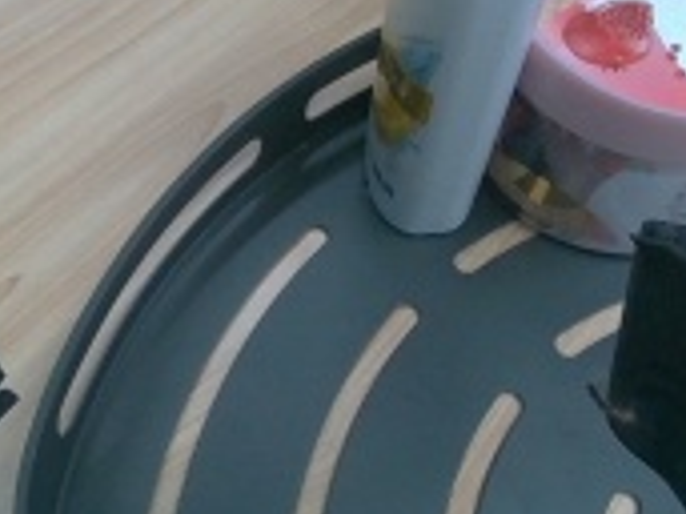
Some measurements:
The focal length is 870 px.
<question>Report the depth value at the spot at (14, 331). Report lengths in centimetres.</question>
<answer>It's about 26.7 centimetres away.</answer>
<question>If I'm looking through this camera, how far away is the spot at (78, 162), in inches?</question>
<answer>It's 11.9 inches away.</answer>
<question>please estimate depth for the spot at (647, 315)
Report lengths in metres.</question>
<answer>It's 0.100 metres away.</answer>
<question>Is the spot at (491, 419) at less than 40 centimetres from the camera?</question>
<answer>yes</answer>
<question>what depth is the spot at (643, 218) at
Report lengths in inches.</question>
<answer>The depth is 10.8 inches.</answer>
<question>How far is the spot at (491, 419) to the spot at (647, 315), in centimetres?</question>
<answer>16.9 centimetres or so.</answer>
